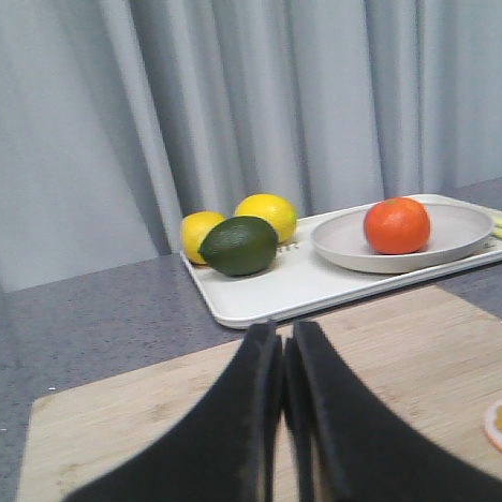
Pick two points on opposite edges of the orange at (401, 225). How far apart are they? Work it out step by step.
Real size ≈ 6.7 cm
Edge pixels: (364, 225), (429, 225)
Size in the image = 429 − 364 = 65 px
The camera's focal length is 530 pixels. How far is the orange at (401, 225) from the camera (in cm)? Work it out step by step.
Distance from the camera = focal length × real size / size in the image = 530 × 6.7 / 65 = 54.6 cm
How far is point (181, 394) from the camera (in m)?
0.347
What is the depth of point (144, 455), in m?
0.065
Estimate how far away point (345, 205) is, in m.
0.779
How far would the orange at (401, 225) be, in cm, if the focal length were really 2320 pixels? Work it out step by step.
Distance from the camera = focal length × real size / size in the image = 2320 × 6.7 / 65 = 239.1 cm
